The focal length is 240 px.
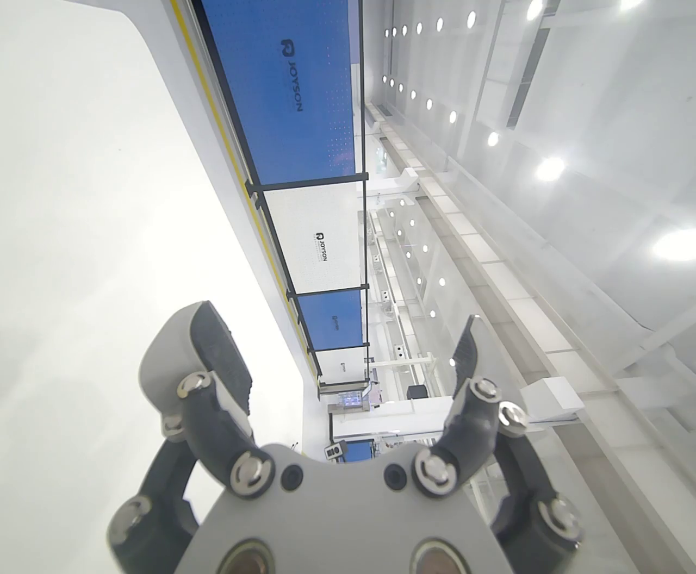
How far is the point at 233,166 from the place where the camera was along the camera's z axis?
5.271 feet

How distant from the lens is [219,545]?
5.0 centimetres

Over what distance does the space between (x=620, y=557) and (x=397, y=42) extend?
9.957 m

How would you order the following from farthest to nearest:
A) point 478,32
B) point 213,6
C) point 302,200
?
point 478,32 → point 302,200 → point 213,6

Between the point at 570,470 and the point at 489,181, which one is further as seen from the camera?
the point at 489,181

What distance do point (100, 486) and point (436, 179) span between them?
21.542 feet

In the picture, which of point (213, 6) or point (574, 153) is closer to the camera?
point (213, 6)

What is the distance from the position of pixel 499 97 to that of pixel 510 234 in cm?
220.7

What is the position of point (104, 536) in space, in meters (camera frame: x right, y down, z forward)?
(-0.187, 0.189, 0.189)

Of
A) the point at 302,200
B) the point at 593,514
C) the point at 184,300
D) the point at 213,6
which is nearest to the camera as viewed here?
the point at 184,300

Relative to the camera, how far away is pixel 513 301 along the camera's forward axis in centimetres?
393.9

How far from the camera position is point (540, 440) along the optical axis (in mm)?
3211

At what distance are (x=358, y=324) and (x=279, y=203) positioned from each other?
4.917 ft

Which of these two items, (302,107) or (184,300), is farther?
(302,107)

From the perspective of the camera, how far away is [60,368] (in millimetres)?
168

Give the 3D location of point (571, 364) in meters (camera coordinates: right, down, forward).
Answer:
(3.156, 0.956, 3.325)

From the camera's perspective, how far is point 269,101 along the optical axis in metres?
1.371

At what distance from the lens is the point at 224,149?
5.416ft

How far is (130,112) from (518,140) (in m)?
5.145

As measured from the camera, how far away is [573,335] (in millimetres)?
3498

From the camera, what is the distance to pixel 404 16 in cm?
568.7

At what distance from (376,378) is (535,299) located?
2930 mm

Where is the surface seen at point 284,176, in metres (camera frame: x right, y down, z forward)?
(-0.394, -0.812, 1.658)
